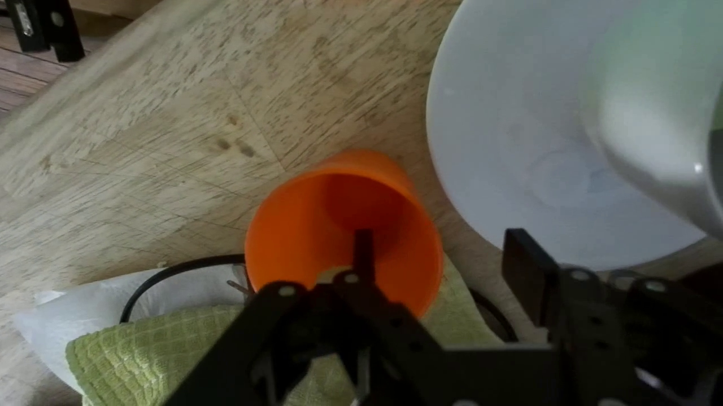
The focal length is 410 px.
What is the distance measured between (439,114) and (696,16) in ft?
0.36

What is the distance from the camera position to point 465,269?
25.3cm

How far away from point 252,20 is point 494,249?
0.603 feet

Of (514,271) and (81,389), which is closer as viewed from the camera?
(514,271)

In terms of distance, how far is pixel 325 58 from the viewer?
0.708 feet

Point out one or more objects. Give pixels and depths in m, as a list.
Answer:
- tabletop (186, 164): 0.243 m
- white mug (656, 124): 0.119 m
- green cloth (153, 343): 0.249 m
- saucer (492, 129): 0.212 m
- orange cup (332, 220): 0.241 m

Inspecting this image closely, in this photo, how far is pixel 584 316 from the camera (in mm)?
97

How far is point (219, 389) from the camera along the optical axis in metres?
0.08

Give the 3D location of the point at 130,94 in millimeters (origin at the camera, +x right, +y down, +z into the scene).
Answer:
(-130, -62, 231)

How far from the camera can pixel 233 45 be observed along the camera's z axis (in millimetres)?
217

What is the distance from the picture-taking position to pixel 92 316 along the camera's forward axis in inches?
10.65

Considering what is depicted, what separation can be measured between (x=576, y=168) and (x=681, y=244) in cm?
6.9

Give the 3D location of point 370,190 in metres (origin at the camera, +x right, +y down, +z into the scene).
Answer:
(0.003, -0.009, 0.234)

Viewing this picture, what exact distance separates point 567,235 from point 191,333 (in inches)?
9.05

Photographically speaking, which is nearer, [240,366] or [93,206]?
[240,366]

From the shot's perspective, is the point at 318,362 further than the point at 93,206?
No

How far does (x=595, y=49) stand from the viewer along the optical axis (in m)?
0.20

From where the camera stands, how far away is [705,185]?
0.340 feet
